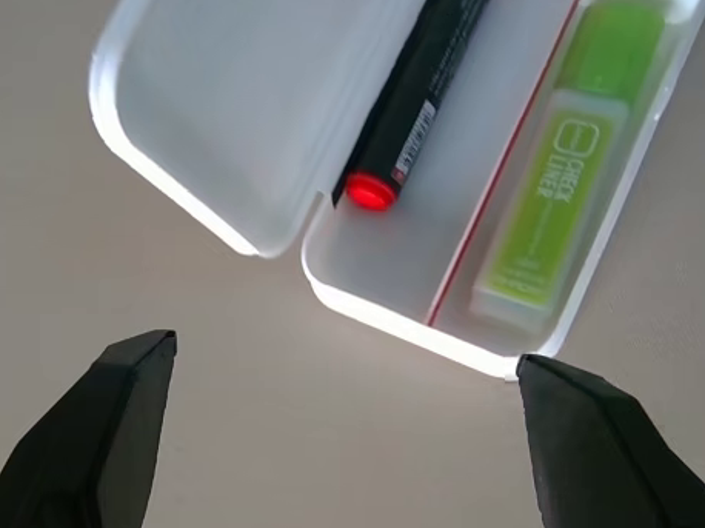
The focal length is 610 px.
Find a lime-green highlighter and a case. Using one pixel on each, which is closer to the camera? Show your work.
Lime-green highlighter: pixel (542, 230), depth ≈ 18.8 cm
Case: pixel (237, 80), depth ≈ 16.7 cm
Compare the depths: 16.7 < 18.8
Closer to the camera: case
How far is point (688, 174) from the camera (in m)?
0.188
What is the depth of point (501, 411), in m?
0.187
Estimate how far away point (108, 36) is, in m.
0.135
